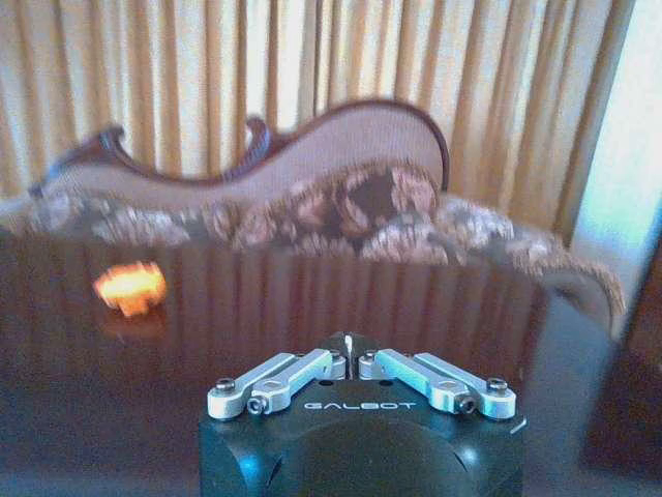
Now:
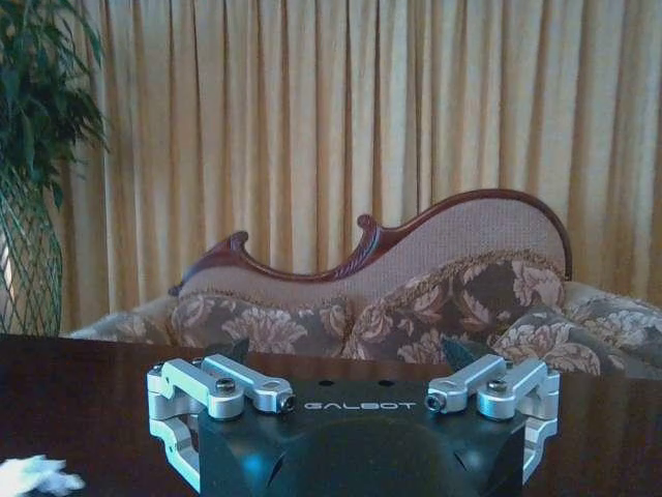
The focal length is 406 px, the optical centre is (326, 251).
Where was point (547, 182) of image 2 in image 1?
[438, 97]
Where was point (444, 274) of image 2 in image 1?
[328, 181]
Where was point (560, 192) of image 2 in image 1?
[448, 107]
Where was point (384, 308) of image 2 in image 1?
[268, 213]
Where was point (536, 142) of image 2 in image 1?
[432, 54]
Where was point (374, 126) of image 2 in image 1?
[271, 17]
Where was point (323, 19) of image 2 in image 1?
out of view
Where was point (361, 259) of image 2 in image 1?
[250, 163]
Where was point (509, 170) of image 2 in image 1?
[405, 81]
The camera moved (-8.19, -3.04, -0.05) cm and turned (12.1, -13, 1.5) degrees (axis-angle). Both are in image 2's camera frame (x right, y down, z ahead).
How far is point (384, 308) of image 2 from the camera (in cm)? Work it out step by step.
Match in image 1: (268, 213)
Lens distortion: small
With the camera's turn undone = (268, 213) rotated by (-12.1, 13, -1.5) degrees = (361, 300)
Disparity in x = 361 − 384 = -23 px
Pixels from centre = 361 − 326 = 35 px
Depth = (focal length × move right − pixels from centre × move ahead) ÷ disparity = (406 × (-8.19) − 35 × (-0.05)) ÷ (-23) = (-3325.14 − (-1.75)) ÷ (-23) = -3323.39 ÷ (-23) = 144.5 cm
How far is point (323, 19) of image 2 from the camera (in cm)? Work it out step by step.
Match in image 1: out of view, so can't triangulate
Estimated depth ≈ 215.2 cm
